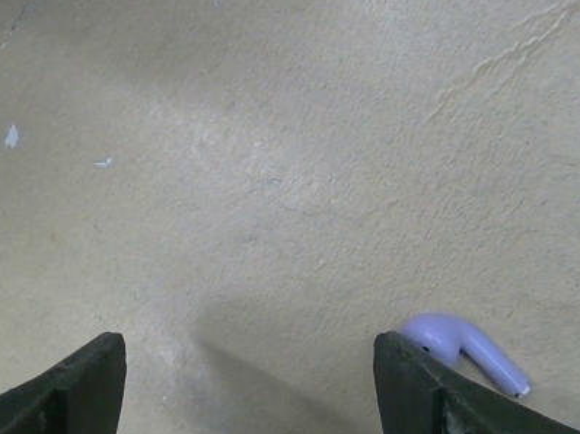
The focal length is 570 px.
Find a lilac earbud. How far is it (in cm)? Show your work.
Location: (443, 334)
Opposite edges: (416, 316), (528, 390)
Span in pixels = sqrt((528 - 416)^2 + (390 - 316)^2) = 134 px
True span ≈ 3.2 cm
Depth = focal length * true span / span in pixels = 570 * 3.2 / 134 = 13.6 cm
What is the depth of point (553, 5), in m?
0.14
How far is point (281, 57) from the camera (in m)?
0.16
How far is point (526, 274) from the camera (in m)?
0.14
